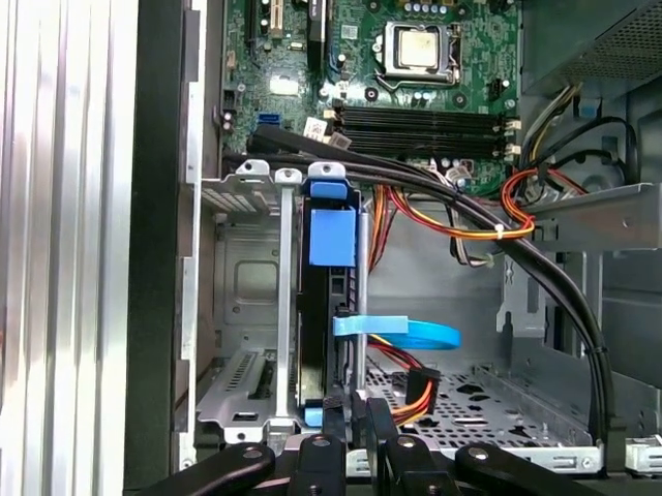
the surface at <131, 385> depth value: 0.167 meters.
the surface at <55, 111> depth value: 0.334 meters.
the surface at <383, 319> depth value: 0.186 meters.
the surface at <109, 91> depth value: 0.337 meters.
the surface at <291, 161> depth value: 0.264 meters.
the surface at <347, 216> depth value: 0.191 meters.
